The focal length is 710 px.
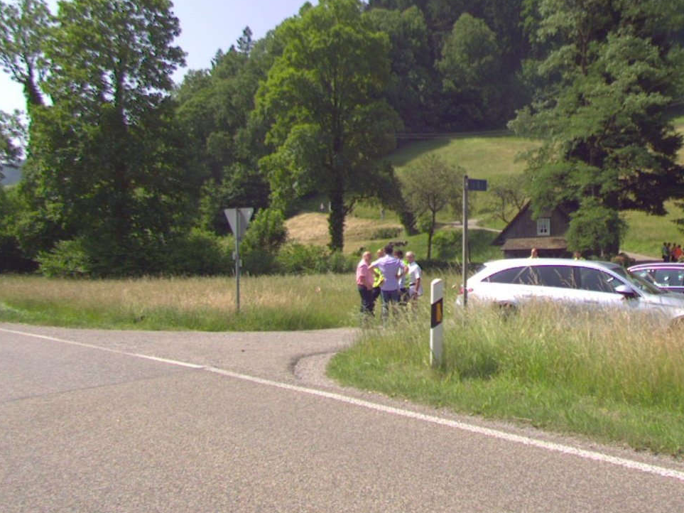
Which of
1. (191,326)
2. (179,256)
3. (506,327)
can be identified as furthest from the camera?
(179,256)

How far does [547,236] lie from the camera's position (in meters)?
45.7

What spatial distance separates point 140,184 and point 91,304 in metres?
28.5

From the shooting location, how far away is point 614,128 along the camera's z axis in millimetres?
42948

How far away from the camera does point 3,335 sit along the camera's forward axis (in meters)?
11.4

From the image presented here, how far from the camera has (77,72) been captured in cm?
4298

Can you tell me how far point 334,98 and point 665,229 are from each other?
94.4 feet

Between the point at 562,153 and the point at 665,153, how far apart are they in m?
8.86

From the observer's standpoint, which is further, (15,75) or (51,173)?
(15,75)

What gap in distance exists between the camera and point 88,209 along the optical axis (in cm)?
4413

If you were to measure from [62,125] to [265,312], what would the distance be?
32696mm

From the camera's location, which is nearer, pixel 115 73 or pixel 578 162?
pixel 578 162

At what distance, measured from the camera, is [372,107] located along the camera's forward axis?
49.7 meters

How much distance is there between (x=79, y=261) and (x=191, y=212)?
6948 millimetres

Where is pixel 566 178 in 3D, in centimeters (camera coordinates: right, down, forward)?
(1576, -528, 4788)

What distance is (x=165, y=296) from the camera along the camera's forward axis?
1848cm

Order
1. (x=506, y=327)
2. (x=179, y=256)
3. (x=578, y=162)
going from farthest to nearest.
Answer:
(x=179, y=256), (x=578, y=162), (x=506, y=327)

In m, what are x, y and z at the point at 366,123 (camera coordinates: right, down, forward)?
(2.00, -10.18, 55.82)

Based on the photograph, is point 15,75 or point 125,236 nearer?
point 125,236

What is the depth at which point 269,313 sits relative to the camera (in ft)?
51.0

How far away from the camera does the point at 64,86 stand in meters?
51.8

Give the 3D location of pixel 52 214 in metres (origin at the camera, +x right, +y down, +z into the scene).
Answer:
(-16.40, -2.41, 44.39)

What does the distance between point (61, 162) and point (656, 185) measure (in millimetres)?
37596
